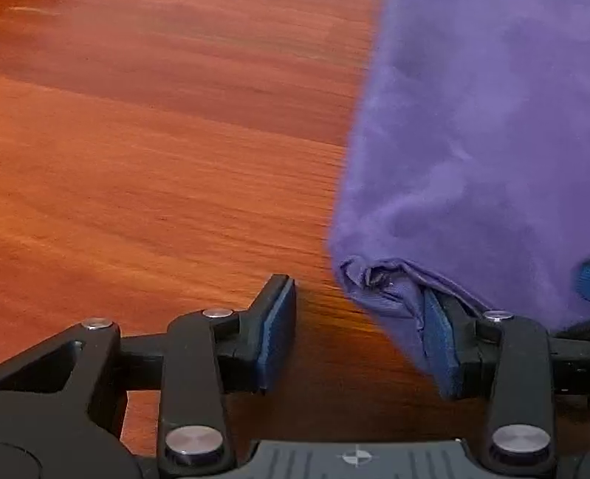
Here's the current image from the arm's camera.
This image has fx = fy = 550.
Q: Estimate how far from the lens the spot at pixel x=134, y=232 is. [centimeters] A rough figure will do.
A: Roughly 19 centimeters
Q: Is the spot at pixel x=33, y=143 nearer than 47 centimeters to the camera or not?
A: Yep
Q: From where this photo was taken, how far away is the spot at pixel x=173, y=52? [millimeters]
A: Roughly 245 millimeters
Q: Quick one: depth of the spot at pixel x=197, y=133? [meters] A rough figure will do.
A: Roughly 0.22 meters
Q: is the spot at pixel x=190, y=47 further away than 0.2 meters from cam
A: Yep
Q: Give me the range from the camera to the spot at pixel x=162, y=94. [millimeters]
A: Roughly 228 millimeters
